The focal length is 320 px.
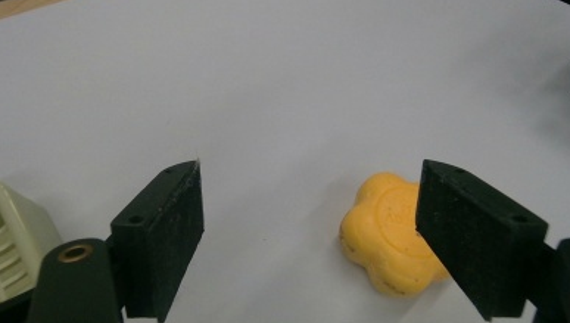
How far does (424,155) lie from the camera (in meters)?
0.23

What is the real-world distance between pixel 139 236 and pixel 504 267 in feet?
0.25

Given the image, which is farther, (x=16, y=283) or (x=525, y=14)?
(x=525, y=14)

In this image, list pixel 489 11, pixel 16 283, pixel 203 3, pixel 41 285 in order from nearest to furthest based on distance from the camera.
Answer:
pixel 41 285
pixel 16 283
pixel 203 3
pixel 489 11

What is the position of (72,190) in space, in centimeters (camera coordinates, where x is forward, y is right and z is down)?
(19.5, -13.3, 1.8)

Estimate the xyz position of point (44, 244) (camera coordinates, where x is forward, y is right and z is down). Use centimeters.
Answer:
(15.2, -11.8, 4.0)

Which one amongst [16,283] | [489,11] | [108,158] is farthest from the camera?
[489,11]

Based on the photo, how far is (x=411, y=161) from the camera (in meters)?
0.22

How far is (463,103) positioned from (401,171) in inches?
3.61

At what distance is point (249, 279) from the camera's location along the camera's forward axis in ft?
0.57

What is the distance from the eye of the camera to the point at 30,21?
279mm

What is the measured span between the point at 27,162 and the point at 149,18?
0.545ft

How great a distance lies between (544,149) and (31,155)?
36.1 cm

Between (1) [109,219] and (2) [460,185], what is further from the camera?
(1) [109,219]

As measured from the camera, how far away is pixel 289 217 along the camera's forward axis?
196mm

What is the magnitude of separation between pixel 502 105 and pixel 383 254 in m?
0.19

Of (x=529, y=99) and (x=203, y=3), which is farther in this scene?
(x=203, y=3)

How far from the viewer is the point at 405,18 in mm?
317

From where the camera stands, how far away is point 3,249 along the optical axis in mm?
158

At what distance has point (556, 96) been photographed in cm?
27.1

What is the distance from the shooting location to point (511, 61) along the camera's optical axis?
0.29 metres

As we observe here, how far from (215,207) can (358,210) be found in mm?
86

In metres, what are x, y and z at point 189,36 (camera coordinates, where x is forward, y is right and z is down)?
(0.282, -0.085, -0.111)
